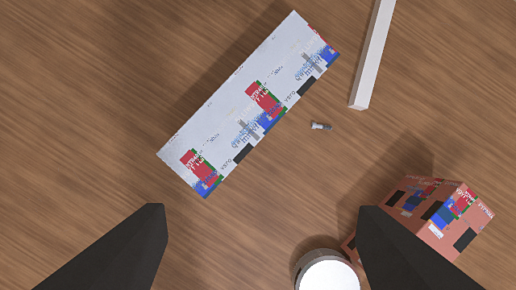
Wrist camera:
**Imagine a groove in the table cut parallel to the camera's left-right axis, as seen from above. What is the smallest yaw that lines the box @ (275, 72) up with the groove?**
47°

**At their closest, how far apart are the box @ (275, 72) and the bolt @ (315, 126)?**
1.4 inches

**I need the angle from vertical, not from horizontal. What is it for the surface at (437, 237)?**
90°

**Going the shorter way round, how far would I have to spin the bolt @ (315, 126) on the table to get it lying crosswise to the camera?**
8°

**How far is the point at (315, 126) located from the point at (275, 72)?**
4.1 inches

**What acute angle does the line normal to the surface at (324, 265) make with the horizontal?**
89°

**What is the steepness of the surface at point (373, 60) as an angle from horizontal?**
0°

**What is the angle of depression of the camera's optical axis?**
87°

